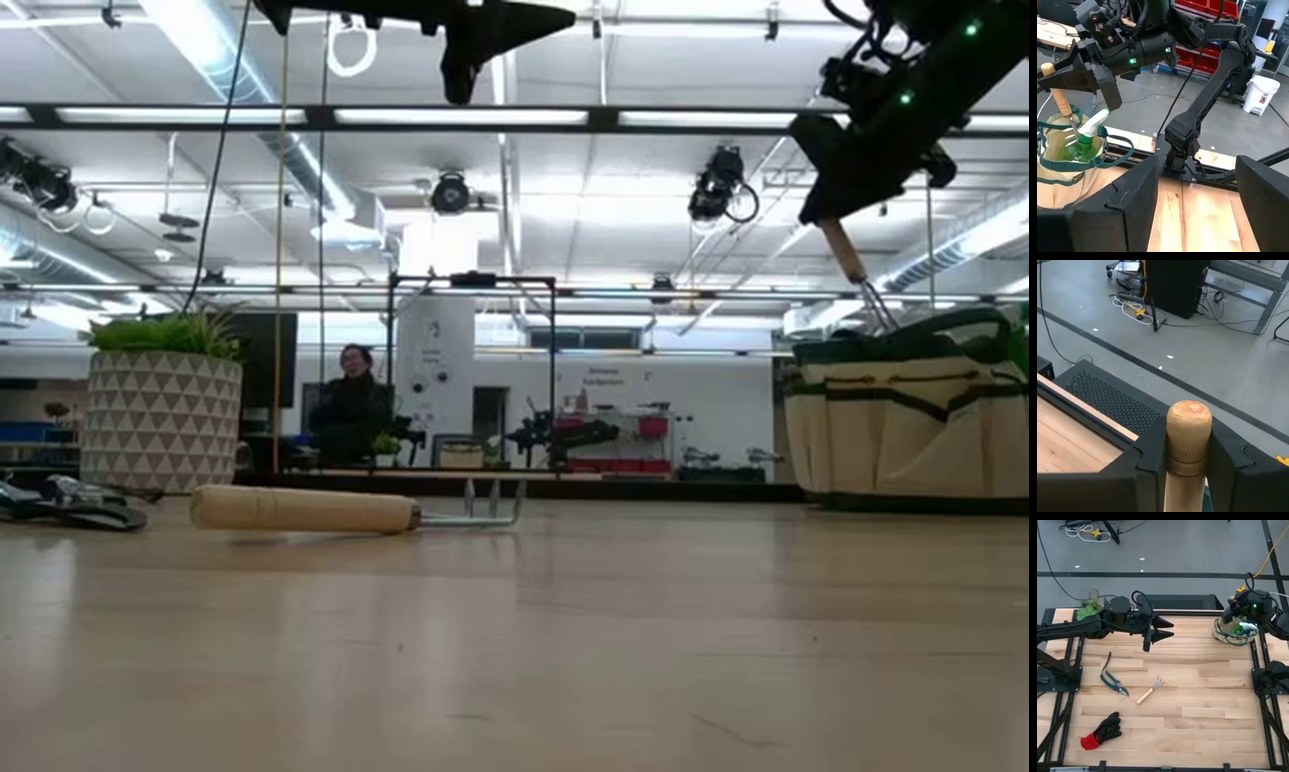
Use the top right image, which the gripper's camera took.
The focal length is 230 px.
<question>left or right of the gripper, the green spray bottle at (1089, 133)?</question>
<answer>Left</answer>
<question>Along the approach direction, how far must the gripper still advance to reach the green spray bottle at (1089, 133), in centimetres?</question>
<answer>About 34.8 centimetres</answer>
